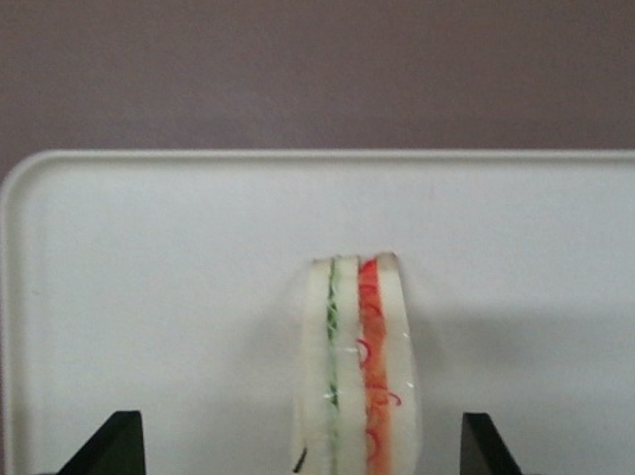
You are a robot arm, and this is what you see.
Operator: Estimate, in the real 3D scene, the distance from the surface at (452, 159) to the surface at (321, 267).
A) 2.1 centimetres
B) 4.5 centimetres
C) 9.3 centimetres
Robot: C)
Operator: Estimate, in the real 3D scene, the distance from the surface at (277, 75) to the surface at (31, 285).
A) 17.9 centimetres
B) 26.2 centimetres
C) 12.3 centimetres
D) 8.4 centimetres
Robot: A)
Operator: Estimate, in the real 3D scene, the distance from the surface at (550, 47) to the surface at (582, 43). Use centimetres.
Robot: 1.8 centimetres
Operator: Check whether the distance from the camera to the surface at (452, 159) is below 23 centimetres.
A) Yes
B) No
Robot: B)
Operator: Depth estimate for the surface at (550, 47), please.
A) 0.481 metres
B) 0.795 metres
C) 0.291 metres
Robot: C)
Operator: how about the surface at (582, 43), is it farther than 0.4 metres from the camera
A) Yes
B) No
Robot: B)
